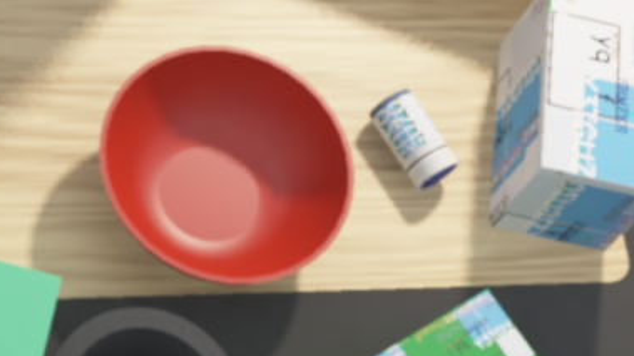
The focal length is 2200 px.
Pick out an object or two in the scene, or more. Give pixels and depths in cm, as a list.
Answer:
- battery [414,139]: 118.4 cm

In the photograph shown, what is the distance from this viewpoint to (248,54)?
1.152 meters

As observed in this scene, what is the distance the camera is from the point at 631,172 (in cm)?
115.0

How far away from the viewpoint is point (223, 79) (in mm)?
1162

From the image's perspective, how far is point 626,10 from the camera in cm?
119.3

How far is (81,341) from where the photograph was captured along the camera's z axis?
3.459 ft

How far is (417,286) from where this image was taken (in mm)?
1175
